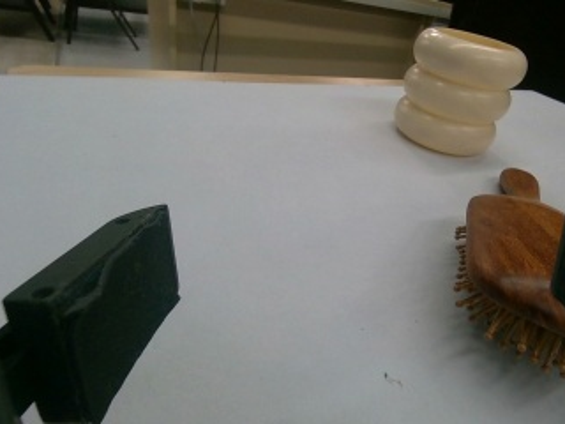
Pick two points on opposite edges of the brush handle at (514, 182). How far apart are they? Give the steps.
True span ≈ 3.1 cm
Edge pixels: (499, 179), (539, 187)
Span in the image = √((539 - 499)² + (187 - 179)²) = 41 px
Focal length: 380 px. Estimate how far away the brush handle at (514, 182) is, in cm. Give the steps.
Distance = focal length × true span / span in the image = 380 × 3.1 / 41 = 28.7 cm
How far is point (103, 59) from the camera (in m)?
2.484
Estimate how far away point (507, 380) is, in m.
0.168
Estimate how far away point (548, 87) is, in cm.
116.5
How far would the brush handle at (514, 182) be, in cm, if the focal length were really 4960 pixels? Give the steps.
Distance = focal length × true span / span in the image = 4960 × 3.1 / 41 = 375.0 cm
